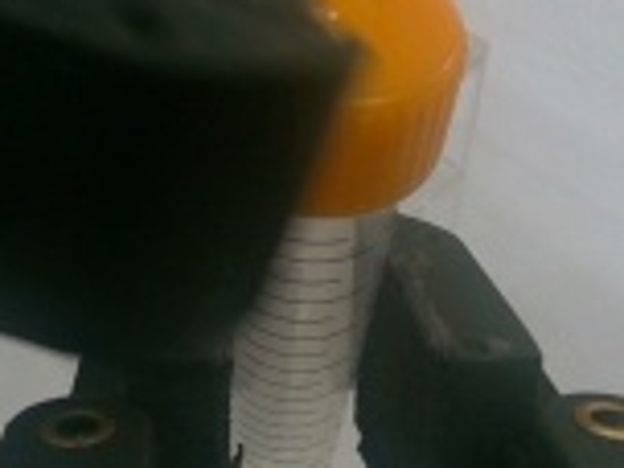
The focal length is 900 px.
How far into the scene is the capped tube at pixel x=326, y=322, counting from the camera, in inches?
3.4 inches
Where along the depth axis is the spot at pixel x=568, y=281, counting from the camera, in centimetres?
25.5 centimetres
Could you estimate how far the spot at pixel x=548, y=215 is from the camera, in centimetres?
27.1 centimetres
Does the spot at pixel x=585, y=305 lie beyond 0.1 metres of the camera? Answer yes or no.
yes
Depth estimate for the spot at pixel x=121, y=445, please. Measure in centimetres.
7.0 centimetres
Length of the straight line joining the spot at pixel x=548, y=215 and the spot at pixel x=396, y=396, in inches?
7.7 inches
